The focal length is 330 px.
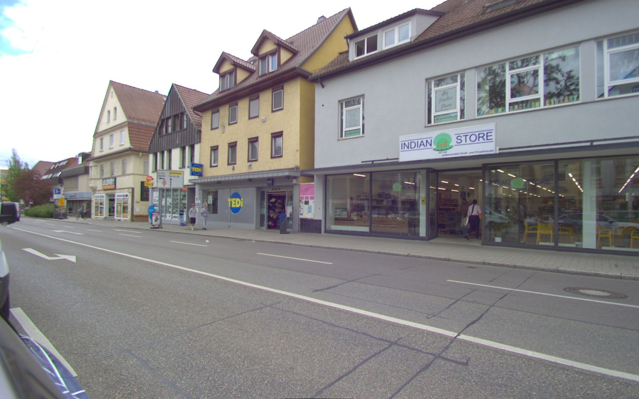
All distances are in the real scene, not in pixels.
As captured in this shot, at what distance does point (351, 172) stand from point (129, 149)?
26.3 m

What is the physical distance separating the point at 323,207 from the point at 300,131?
4487 millimetres

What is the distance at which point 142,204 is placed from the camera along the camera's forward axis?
1341 inches

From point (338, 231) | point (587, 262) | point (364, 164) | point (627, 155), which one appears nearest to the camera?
point (587, 262)

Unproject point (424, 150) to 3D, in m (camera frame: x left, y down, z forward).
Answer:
(-4.17, -1.76, 12.62)

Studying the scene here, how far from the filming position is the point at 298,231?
18.1 metres

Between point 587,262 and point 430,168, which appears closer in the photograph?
point 587,262

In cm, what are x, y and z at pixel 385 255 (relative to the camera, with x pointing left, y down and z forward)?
(-228, 179, 1064)

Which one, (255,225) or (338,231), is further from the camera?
(255,225)

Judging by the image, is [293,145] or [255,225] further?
[255,225]

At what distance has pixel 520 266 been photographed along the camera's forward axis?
27.6 ft

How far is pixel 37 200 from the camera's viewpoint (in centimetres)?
5688

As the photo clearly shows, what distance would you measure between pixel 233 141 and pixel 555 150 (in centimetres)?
1814

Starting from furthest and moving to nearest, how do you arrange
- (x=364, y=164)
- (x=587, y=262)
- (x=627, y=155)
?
1. (x=364, y=164)
2. (x=627, y=155)
3. (x=587, y=262)

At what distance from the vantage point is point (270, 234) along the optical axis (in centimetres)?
1783

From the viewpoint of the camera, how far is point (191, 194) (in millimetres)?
26677

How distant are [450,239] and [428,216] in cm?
131

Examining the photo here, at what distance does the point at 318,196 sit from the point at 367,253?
21.5 feet

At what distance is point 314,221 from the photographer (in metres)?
17.4

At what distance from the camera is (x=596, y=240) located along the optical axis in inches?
411

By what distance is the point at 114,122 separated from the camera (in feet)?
122

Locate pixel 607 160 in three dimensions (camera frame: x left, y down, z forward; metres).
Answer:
(-10.52, -1.32, 11.90)

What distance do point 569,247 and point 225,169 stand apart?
1923 cm
